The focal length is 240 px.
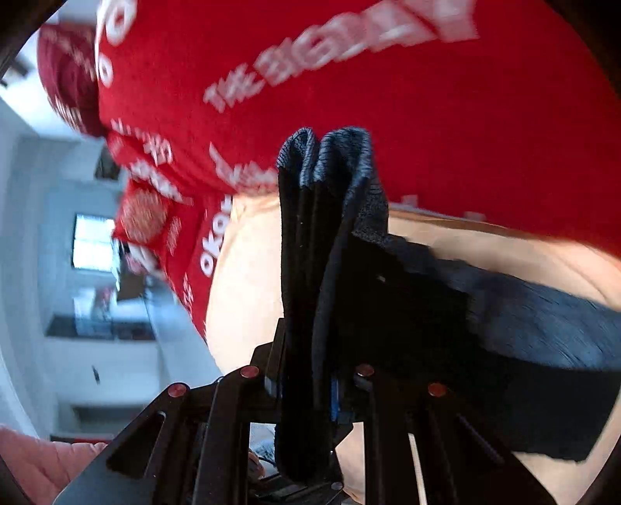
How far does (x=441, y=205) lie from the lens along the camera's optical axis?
0.231m

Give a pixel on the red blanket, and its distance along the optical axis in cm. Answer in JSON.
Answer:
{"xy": [427, 117], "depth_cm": 14.8}

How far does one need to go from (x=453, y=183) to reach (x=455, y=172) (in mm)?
16

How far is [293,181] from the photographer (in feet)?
0.326

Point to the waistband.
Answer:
(543, 323)

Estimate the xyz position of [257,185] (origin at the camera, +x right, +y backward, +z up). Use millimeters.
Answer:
(-102, -473, 166)

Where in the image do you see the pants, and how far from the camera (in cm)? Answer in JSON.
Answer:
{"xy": [311, 253], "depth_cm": 9.2}

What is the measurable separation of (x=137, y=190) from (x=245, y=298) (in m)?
1.087

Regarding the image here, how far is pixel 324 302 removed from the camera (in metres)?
0.087

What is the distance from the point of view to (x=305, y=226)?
0.307ft

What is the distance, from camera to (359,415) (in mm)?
67

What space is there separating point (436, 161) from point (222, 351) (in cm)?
61.3

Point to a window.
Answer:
[93,249]

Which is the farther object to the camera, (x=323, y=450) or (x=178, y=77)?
(x=178, y=77)

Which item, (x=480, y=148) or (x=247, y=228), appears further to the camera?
(x=247, y=228)

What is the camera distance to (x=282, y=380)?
7.8 centimetres

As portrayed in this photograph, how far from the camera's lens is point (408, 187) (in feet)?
0.782

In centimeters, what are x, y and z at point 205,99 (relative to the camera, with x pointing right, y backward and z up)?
(-14.3, -26.1, 23.7)

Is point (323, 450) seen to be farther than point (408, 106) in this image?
No

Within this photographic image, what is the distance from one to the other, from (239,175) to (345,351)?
44.1 cm

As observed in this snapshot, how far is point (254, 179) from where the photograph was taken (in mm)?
444
